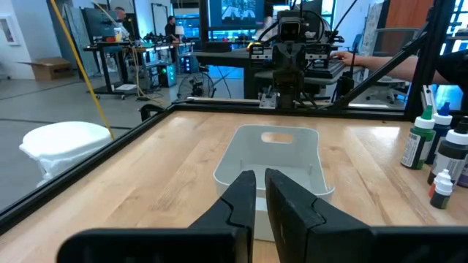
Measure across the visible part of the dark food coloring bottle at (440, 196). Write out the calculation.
Physical size ≈ 4.4 cm
Edges: (437, 207), (446, 179)
Apparent size = sqrt((446 - 437)^2 + (207 - 179)^2) = 29 px
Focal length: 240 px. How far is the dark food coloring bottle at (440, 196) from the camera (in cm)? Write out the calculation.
Distance from the camera = focal length * physical size / apparent size = 240 * 4.4 / 29 = 36.4 cm
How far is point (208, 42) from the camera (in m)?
1.241
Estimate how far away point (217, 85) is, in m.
3.557
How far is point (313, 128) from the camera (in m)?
0.638
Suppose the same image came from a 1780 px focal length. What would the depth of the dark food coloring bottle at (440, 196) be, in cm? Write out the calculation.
Distance from the camera = focal length * physical size / apparent size = 1780 * 4.4 / 29 = 270.1 cm
